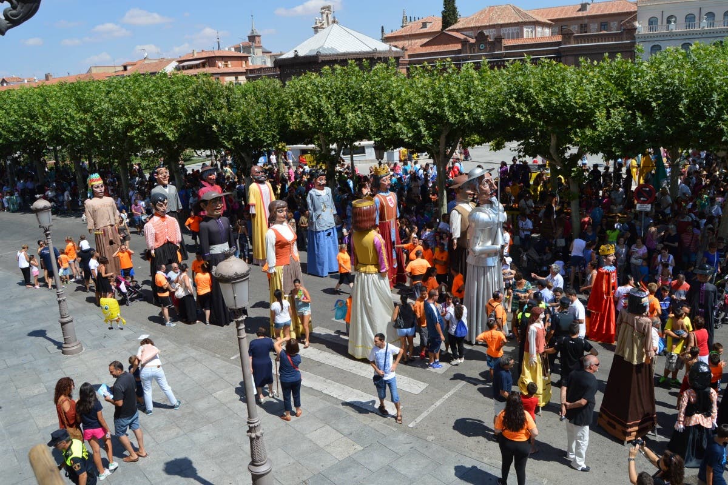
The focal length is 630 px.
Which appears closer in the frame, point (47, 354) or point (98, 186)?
point (47, 354)

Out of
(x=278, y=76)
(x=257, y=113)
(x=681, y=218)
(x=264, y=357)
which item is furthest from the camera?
(x=278, y=76)

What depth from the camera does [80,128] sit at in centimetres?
2770

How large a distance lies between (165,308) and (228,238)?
6.87ft

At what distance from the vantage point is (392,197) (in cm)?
1488

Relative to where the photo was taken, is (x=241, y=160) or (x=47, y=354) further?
(x=241, y=160)

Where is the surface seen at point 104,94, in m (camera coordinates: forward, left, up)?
(28.59, 11.80, 6.72)

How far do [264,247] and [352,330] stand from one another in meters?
4.51

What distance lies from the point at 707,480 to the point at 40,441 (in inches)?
350

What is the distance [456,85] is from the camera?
19688mm

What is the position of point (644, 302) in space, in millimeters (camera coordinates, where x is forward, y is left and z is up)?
(8320, -3713, -799)

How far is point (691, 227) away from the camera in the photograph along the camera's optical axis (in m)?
14.8

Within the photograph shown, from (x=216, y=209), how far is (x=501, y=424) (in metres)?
7.98

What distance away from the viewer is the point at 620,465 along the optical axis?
8.12 meters

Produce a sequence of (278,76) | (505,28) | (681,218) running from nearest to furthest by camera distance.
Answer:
(681,218), (278,76), (505,28)

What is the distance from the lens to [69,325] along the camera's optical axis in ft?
40.7

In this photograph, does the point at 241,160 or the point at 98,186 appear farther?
the point at 241,160

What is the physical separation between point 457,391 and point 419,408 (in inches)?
32.8

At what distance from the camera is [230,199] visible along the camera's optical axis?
21.5 metres

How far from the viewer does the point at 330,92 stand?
22438mm

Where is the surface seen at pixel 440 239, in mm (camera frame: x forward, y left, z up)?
(14727, -1783, 78)

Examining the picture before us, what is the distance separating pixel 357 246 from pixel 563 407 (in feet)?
14.6

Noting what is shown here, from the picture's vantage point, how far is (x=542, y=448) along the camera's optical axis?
336 inches
